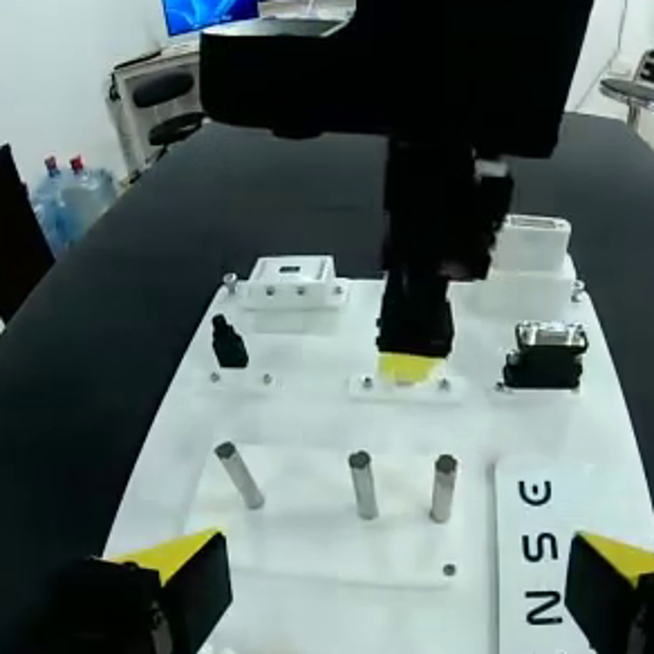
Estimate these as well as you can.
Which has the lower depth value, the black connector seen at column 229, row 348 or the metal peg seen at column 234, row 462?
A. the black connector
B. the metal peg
B.
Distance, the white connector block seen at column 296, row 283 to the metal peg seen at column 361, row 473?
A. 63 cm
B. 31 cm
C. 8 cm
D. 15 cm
D.
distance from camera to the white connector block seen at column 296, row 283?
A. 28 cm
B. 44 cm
A.
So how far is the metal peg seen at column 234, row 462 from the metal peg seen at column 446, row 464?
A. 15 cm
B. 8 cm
B.
